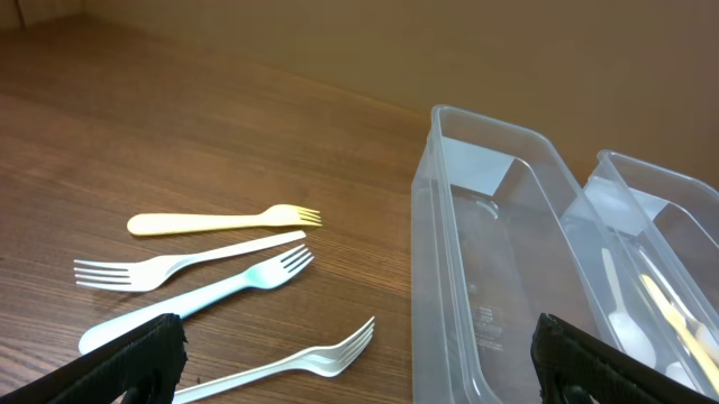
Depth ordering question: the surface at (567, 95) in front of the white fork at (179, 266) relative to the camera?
No.
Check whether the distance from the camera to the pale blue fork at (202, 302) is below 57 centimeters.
Yes.
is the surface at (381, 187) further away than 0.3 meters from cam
Yes.
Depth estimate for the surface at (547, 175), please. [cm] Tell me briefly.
The camera sees the surface at (547, 175) at a depth of 37.7 centimeters.
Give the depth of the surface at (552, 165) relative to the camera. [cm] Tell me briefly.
The z-distance from the camera to the surface at (552, 165) is 37.1 centimeters.
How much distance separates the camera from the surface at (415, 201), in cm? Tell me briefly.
In this image, the depth of the surface at (415, 201) is roughly 39.6 centimeters.
